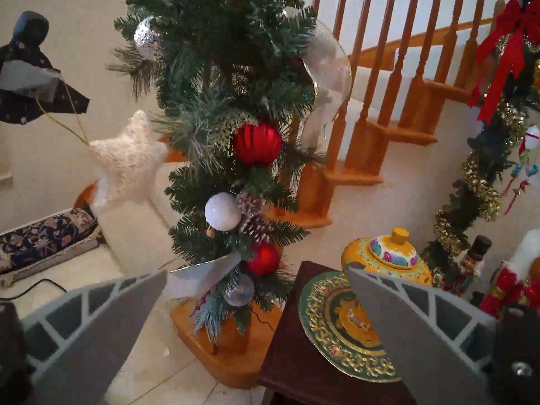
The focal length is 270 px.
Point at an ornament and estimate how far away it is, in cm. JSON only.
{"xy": [222, 212], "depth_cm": 47.3}
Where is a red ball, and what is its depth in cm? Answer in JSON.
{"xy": [257, 143], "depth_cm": 40.0}
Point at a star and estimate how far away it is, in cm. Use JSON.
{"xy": [128, 161], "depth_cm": 29.9}
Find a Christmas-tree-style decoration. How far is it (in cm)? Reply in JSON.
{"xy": [227, 74], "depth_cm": 39.6}
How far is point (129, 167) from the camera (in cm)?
30.1
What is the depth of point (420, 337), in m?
0.067
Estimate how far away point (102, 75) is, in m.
1.438
